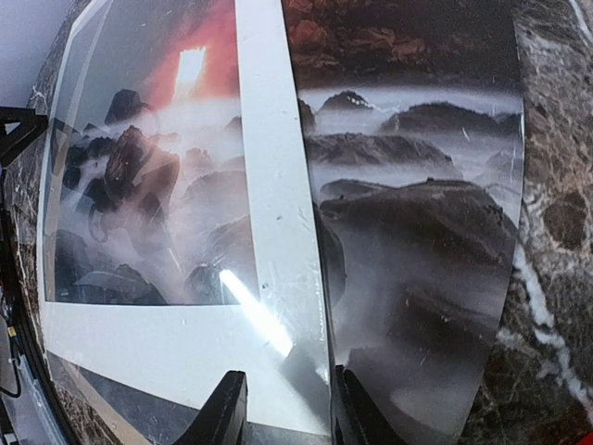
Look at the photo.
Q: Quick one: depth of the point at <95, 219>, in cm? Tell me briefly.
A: It's 18.6cm away.
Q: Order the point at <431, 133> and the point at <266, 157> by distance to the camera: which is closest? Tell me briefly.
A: The point at <431, 133>, by the look of it.
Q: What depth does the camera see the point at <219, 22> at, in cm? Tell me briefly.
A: Maybe 14.0cm.
